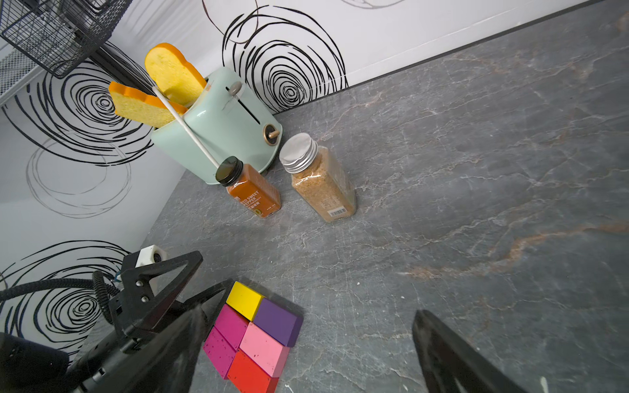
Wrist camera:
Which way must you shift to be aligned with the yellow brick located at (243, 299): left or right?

left

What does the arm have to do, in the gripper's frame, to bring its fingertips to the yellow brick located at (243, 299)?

3.5 inches to the left, 6.5 inches down, 5.8 inches forward

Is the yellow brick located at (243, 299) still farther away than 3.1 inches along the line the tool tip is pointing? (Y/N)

Y

